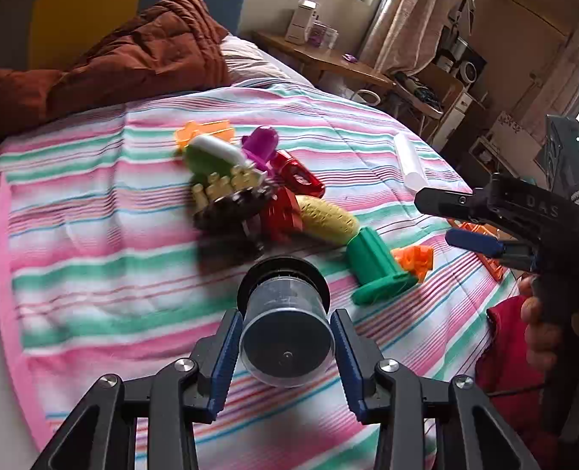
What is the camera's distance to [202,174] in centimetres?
21.6

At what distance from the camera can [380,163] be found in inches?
15.39

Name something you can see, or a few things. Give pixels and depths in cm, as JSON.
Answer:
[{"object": "rust-brown quilt", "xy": [121, 58], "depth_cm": 26.1}, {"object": "small grey translucent plastic cup", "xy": [285, 327], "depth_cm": 9.7}]

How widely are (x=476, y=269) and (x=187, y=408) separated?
0.39 meters

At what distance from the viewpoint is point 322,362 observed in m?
0.10

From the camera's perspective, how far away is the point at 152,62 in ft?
1.01

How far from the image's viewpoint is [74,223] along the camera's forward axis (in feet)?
0.54

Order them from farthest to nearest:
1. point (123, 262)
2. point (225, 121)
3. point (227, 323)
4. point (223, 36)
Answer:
1. point (223, 36)
2. point (225, 121)
3. point (123, 262)
4. point (227, 323)

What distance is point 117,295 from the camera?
0.481 ft

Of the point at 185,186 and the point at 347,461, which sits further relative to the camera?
the point at 185,186

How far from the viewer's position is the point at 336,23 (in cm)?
113.0

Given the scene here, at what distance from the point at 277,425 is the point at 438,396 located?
107 millimetres

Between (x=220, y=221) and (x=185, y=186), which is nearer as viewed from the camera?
(x=220, y=221)

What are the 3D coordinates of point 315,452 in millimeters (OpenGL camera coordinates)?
(17, -134, -120)

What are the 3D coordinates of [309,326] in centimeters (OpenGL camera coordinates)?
(0.8, -3.5, -9.7)

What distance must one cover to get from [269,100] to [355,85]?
74.3cm

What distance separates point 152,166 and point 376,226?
251 millimetres

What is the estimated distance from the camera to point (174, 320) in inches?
6.03
